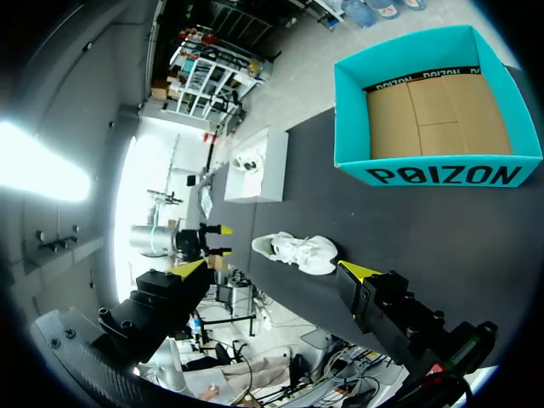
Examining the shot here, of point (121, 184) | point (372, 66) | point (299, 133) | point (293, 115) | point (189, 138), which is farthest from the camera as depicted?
point (189, 138)

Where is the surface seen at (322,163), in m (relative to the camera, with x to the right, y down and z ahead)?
(0.153, -0.116, 0.546)

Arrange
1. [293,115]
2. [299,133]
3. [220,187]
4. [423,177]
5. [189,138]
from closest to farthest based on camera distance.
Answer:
[423,177] < [299,133] < [220,187] < [293,115] < [189,138]

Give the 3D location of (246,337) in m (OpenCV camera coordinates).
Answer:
(-0.429, 2.121, 2.165)

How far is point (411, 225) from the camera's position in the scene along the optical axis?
0.297 m

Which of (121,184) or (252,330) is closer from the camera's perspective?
(252,330)

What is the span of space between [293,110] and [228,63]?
189.4 centimetres

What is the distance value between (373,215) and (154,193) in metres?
1.825

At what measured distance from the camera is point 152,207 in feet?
4.882

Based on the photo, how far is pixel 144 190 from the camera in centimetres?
383.0

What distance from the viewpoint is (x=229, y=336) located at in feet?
8.609

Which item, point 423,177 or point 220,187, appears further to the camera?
point 220,187

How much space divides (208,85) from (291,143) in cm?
418.1

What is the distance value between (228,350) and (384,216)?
366.2 centimetres

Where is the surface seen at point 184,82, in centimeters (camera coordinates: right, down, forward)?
(-211.4, -279.1, 317.4)

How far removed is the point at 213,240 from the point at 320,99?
175.4 cm

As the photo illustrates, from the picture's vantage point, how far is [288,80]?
2280 mm

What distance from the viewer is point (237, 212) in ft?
3.333

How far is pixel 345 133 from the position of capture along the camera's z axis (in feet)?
1.092

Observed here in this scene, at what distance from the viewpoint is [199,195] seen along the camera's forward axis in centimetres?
169.3

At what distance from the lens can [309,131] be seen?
2.015 feet

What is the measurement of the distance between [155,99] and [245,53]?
3.149 m

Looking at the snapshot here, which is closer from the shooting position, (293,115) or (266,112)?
(293,115)
